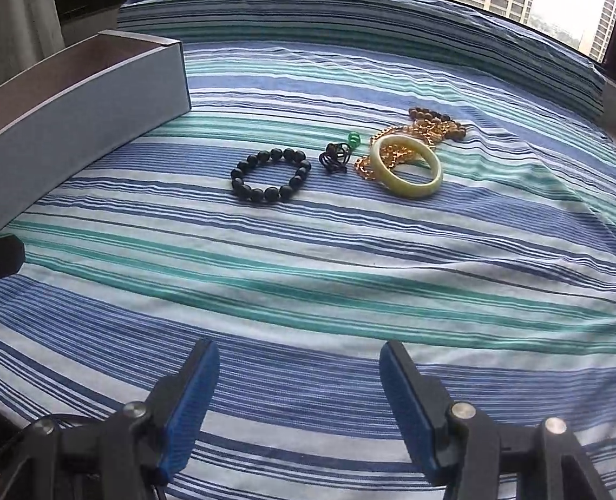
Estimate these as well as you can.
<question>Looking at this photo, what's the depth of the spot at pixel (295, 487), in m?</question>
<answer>The camera is 0.152 m from the spot at pixel (295, 487).</answer>
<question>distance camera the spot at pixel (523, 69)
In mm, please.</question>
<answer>531 mm from the camera.</answer>
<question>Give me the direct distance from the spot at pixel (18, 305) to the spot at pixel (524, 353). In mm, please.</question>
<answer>415 mm</answer>
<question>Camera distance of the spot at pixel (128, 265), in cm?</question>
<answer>Depth: 24.1 cm.</answer>
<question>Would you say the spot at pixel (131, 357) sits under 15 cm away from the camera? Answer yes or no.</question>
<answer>No</answer>
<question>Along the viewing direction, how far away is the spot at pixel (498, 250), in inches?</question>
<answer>Depth: 10.4 in.</answer>
